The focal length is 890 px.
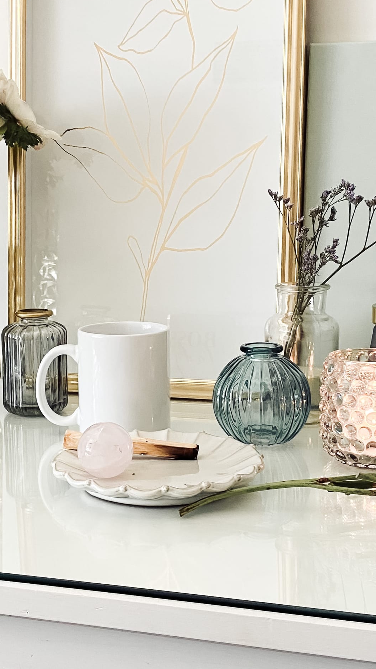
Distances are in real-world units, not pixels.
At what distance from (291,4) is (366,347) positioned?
0.42 m

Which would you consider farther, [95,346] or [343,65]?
[343,65]

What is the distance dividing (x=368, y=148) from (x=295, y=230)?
0.13 m

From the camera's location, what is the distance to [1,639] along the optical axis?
617mm

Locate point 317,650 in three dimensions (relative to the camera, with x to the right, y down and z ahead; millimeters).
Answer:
(79, 193, 543)

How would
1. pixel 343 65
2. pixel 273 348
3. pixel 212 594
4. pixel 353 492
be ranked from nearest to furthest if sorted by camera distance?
pixel 212 594 < pixel 353 492 < pixel 273 348 < pixel 343 65

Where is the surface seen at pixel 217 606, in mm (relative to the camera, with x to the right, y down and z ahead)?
(19, 173, 563)

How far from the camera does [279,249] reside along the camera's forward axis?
1102mm

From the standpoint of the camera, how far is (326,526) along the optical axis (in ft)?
2.30

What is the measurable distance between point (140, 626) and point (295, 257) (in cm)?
61

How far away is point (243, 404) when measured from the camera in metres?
0.91

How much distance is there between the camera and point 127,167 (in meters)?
1.15

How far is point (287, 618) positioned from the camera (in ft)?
1.80

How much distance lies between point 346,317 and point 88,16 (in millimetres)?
512

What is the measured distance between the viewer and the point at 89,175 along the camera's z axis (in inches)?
45.9

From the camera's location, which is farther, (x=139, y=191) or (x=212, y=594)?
(x=139, y=191)

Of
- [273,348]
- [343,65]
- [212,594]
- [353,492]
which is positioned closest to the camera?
[212,594]

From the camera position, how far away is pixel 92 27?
45.2 inches

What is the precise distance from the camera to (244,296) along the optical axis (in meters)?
1.12

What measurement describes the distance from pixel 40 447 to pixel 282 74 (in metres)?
0.53

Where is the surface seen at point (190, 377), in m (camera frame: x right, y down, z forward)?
(0.00, 0.06, 1.15)

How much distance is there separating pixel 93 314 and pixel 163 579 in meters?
0.63

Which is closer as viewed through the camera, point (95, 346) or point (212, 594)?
point (212, 594)
